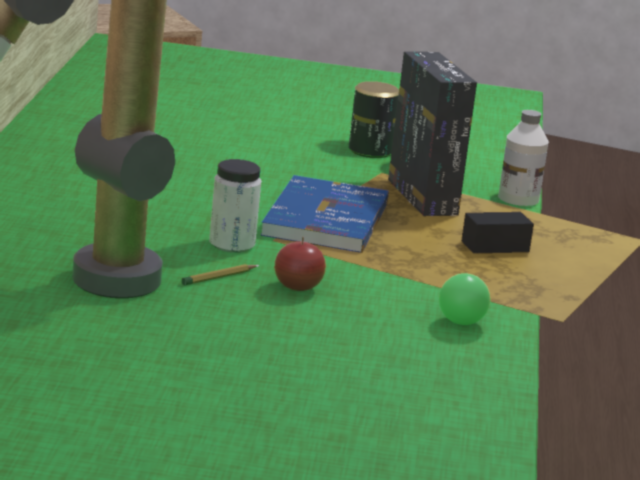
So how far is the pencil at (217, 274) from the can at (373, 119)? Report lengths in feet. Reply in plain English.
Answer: Around 2.0ft.
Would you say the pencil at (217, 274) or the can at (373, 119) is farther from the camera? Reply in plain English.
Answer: The can is the farther one.
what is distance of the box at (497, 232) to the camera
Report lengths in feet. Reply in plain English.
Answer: 8.5ft from the camera.
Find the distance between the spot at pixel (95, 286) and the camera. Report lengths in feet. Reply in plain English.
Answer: 7.6ft.
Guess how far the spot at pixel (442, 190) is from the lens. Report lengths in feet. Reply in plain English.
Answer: I'd say 8.9ft.
